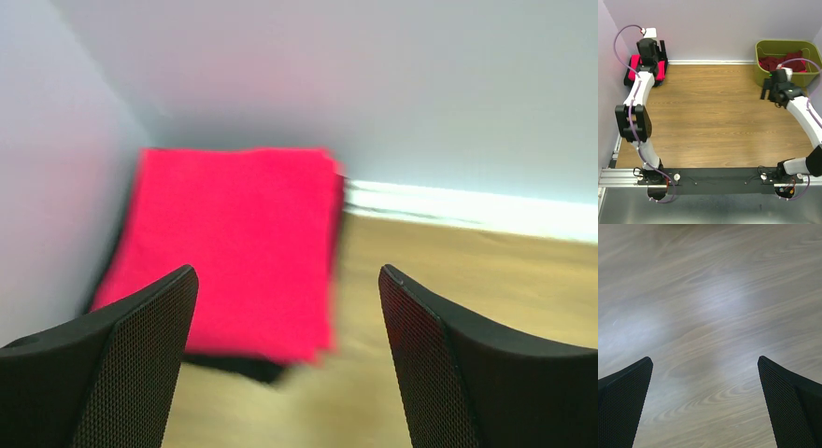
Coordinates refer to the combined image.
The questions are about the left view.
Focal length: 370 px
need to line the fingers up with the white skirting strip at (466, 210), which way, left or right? right
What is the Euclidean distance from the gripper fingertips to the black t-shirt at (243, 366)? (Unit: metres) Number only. 0.259
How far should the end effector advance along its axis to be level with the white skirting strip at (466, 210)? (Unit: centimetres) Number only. 21.0
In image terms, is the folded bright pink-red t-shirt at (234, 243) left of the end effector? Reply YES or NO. YES
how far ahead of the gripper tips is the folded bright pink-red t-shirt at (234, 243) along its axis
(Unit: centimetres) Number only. 13.8
